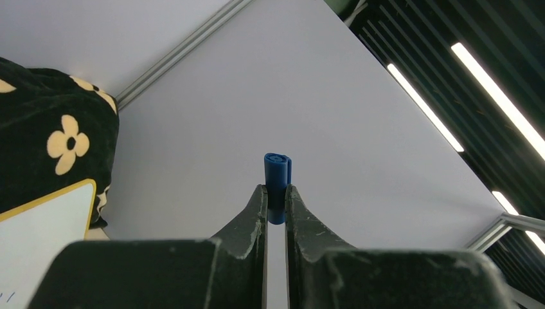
Check which of pixel (504,116) and pixel (164,47) is farther from the camera. Answer: Pixel (504,116)
Depth comparison between pixel (41,183) and pixel (64,219): which is farther? Answer: Pixel (41,183)
Checking: how far is pixel (59,164) from pixel (38,74)? Answer: 19.6 centimetres
Pixel (125,196) or pixel (38,74): which one is farther away from the camera? Answer: Pixel (125,196)
What is the depth value of pixel (59,164)? Answer: 48.5 centimetres
